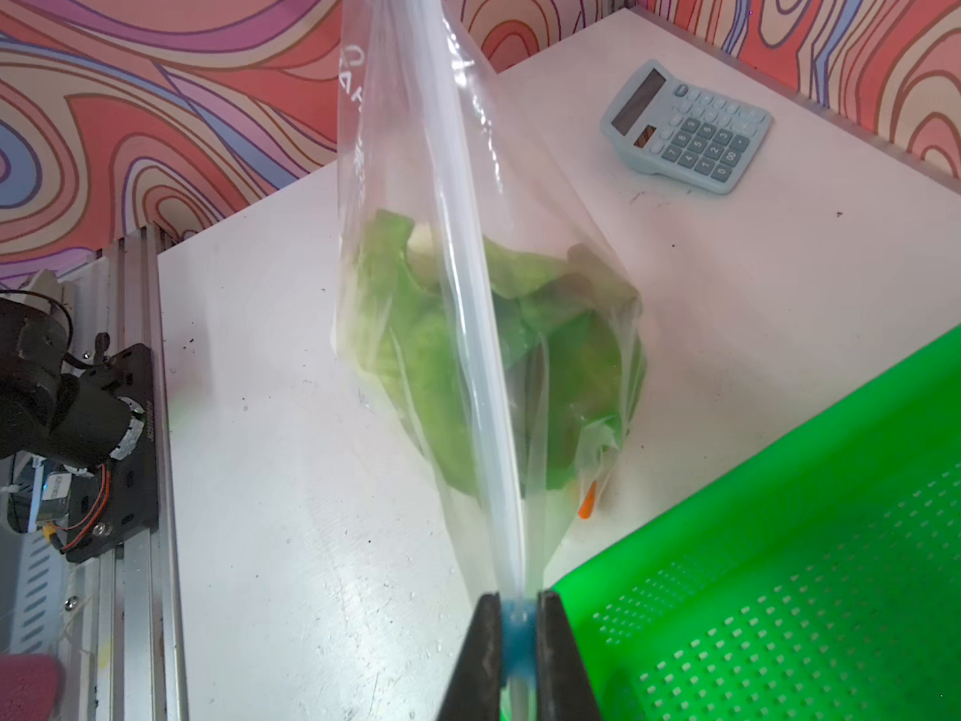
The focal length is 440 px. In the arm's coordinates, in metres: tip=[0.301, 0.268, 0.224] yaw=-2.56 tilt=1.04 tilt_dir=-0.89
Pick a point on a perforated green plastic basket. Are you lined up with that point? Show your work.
Perforated green plastic basket: at (913, 591)
Where the gripper would land if lowered straight down: (569, 643)
Error right in the image ≈ 0.196 m
Error up in the image ≈ 0.022 m
Image right, in the arm's axes = (cos(yaw), sin(yaw)) = (cos(-2.56), sin(-2.56)) = (-0.836, -0.549)
Image up, in the arm's axes = (-sin(yaw), cos(yaw)) = (0.549, -0.836)
Move = error right × image right + error up × image up = 0.196 × (-0.836, -0.549) + 0.022 × (0.549, -0.836) = (-0.152, -0.126) m
Goal = tip + move = (0.301, 0.268) + (-0.152, -0.126) = (0.149, 0.142) m
Distance to move = √((-0.152)² + (-0.126)²) = 0.197 m
Lined up (within 0.02 m)? 0.197 ≥ 0.02, so no
